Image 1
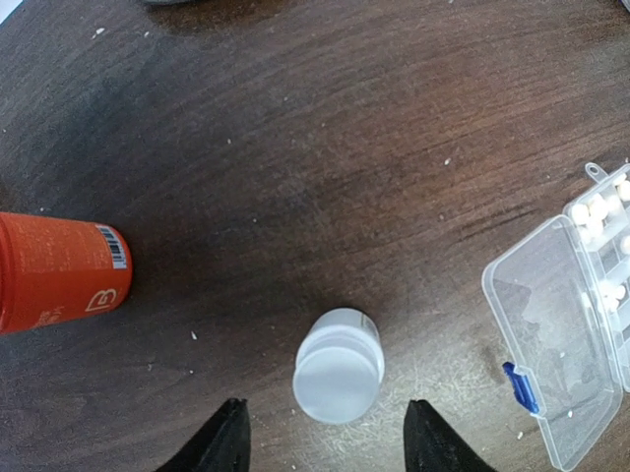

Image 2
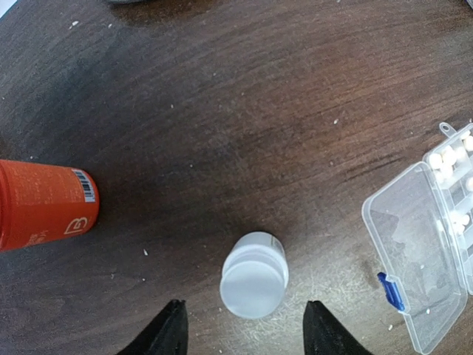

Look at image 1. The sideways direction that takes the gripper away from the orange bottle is right.
